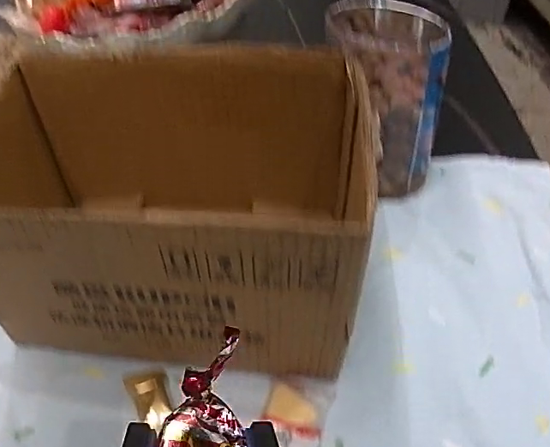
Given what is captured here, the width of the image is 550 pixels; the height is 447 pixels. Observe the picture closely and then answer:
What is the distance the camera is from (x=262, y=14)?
0.70 meters

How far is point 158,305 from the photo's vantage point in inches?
10.99

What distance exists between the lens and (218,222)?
0.733 feet

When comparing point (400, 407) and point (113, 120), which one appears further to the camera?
point (113, 120)

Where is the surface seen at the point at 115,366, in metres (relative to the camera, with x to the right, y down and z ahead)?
(-0.108, 0.097, 0.339)

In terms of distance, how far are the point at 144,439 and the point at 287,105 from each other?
276 mm

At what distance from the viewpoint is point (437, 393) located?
32.6 cm

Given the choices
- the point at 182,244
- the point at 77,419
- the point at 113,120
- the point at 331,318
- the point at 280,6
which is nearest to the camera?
the point at 182,244

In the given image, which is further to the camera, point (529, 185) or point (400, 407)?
point (529, 185)

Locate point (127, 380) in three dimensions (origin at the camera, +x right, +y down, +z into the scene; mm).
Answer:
(-95, 101, 322)

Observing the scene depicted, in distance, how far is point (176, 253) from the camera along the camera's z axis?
0.24m

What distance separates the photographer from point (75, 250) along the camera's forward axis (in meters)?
0.25

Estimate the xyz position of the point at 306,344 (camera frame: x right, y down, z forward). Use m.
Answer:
(0.018, 0.068, 0.294)

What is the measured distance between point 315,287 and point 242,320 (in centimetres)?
5.2

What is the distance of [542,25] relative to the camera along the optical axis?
1595 mm

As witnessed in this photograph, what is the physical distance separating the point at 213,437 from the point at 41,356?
28.4cm

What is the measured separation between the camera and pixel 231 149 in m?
0.38

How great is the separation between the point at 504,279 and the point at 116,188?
320mm

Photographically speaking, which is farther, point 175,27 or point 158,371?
point 175,27

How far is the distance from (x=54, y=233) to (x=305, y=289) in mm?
124

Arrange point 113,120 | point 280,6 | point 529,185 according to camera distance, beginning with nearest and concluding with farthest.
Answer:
point 113,120, point 529,185, point 280,6

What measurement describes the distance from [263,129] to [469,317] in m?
0.20

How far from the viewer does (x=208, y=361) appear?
32.7 cm
